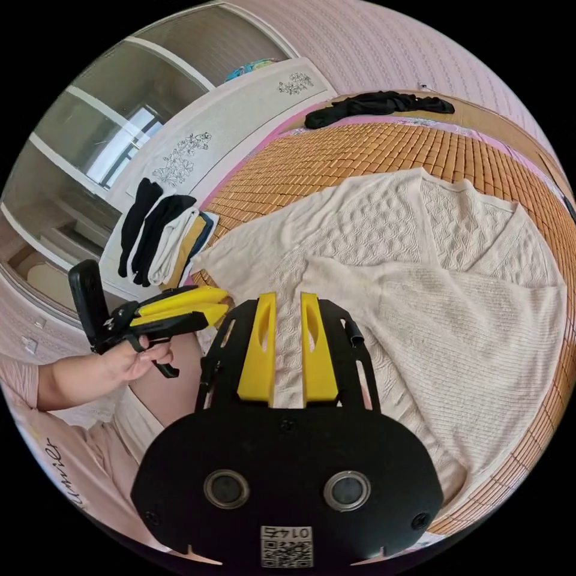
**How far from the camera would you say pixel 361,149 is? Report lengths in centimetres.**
32

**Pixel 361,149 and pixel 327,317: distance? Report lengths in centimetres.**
49

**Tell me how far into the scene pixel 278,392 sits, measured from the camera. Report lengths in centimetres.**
20

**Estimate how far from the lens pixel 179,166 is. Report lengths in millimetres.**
638

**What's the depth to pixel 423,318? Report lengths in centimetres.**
15

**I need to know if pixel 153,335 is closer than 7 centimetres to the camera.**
no

